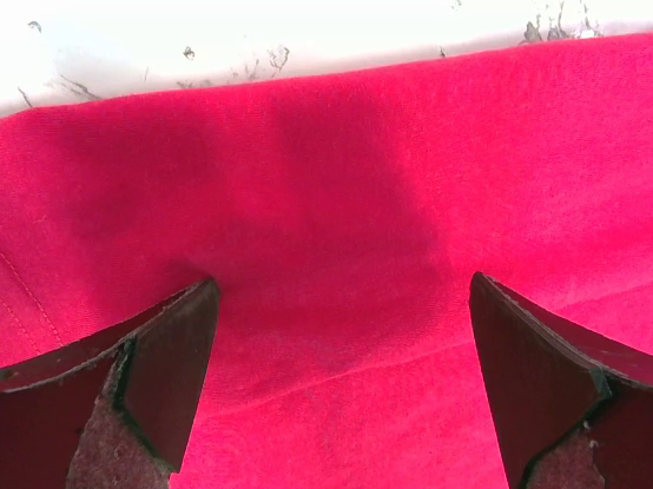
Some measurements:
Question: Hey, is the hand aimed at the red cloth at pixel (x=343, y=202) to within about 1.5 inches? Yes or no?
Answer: Yes.

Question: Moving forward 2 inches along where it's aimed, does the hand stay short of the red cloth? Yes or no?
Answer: No.

